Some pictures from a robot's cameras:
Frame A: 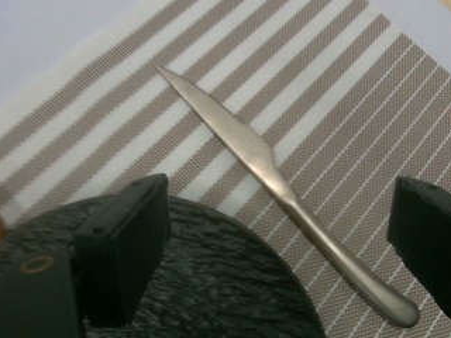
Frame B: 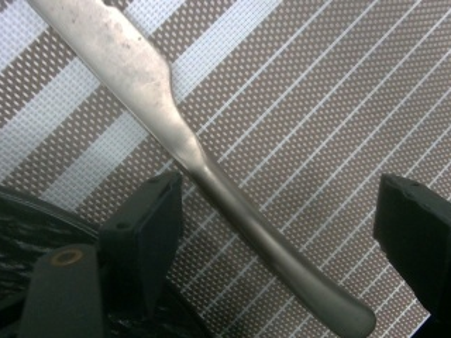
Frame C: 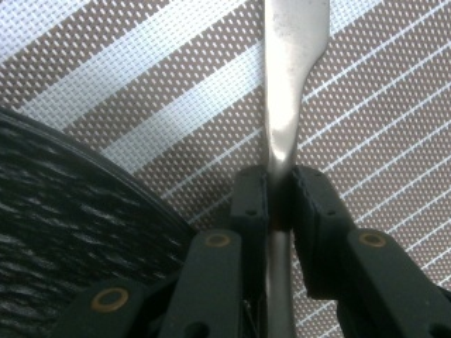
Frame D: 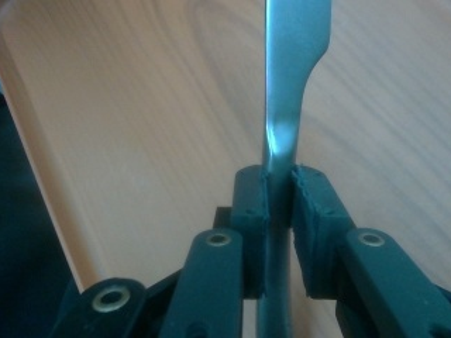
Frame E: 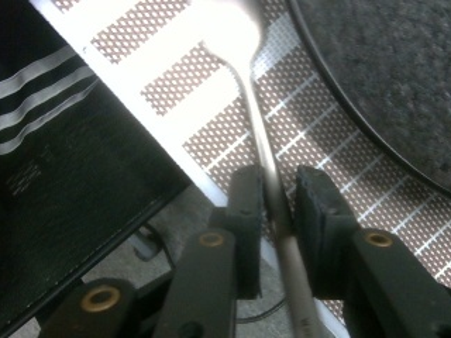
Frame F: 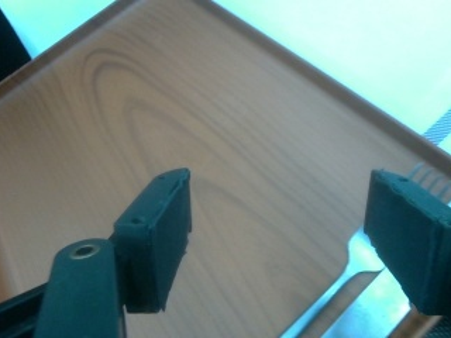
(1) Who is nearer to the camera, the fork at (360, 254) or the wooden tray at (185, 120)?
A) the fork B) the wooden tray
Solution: A
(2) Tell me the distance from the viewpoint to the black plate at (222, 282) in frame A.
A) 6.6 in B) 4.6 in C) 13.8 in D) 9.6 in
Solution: A
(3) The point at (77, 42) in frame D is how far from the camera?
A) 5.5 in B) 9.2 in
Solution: B
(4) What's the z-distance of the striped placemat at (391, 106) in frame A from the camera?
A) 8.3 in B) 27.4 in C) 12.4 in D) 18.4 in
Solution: A
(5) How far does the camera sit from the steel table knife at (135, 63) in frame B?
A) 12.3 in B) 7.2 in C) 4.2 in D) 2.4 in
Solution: C
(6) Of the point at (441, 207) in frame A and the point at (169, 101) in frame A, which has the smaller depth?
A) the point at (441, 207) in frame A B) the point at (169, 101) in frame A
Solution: A
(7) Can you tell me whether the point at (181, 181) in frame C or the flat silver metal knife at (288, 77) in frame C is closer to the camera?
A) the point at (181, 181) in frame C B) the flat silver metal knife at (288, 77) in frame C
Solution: B
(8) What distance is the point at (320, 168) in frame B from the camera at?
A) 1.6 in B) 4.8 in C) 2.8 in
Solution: B
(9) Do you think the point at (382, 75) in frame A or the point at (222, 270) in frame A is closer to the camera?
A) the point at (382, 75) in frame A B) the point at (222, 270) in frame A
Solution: B
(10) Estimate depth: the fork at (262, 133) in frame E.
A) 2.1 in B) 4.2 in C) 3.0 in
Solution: B
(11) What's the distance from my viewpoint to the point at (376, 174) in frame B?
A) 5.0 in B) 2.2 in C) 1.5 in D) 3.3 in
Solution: A
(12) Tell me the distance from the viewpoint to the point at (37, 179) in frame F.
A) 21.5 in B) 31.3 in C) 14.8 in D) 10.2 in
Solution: D
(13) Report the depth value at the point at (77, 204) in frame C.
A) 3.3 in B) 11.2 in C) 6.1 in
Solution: A
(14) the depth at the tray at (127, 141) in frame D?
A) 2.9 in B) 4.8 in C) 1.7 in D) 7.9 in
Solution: D
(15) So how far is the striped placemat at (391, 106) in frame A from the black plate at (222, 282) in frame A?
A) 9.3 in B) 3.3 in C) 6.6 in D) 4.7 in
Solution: C
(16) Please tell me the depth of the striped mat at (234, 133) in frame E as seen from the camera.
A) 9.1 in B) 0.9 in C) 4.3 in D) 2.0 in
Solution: C
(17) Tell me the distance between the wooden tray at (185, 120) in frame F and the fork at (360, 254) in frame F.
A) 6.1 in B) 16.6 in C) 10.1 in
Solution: A
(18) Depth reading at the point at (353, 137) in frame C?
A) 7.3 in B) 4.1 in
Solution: B
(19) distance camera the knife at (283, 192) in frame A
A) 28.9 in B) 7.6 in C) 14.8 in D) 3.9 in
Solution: B
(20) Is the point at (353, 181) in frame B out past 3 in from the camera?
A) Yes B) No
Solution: A
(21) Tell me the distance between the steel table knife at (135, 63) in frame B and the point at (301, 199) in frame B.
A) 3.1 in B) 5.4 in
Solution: A
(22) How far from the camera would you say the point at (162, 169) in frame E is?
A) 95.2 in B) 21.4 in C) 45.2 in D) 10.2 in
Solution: D
